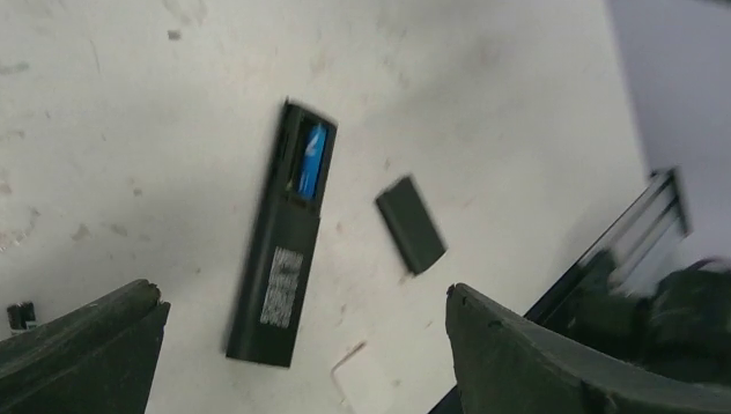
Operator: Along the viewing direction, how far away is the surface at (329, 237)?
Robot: 31.5 centimeters
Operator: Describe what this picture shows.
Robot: A black remote lies face down on a worn, pale surface with a blue battery in it and its cover beside it, seen between two dark gripper fingers.
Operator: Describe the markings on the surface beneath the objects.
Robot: scattered dark specks and smudges
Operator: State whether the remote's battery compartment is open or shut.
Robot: The battery compartment is open.
